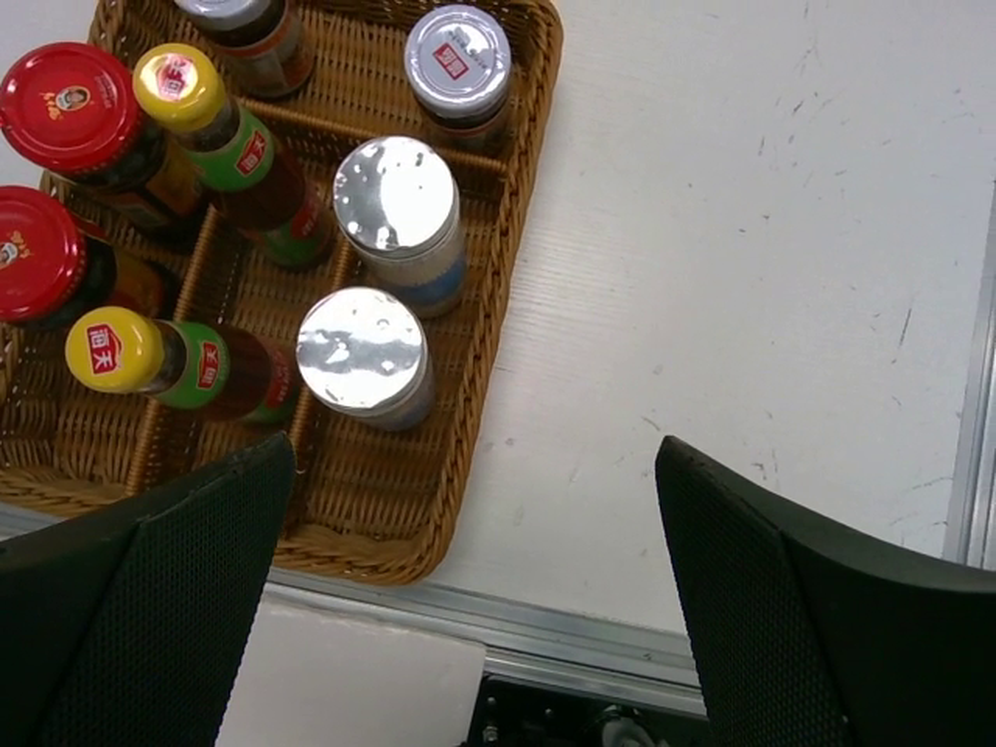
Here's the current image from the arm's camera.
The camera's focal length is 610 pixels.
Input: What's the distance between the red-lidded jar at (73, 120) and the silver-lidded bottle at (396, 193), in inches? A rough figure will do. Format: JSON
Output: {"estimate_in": 6}
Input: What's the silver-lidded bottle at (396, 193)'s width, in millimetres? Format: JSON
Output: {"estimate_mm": 55}
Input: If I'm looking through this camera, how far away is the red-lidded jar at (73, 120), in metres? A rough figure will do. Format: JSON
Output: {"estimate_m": 0.29}
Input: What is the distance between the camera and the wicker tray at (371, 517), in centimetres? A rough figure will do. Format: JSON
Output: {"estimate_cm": 41}
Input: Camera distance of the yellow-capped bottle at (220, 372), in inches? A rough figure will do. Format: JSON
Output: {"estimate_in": 11}
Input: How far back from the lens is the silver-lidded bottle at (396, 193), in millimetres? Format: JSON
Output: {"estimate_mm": 282}
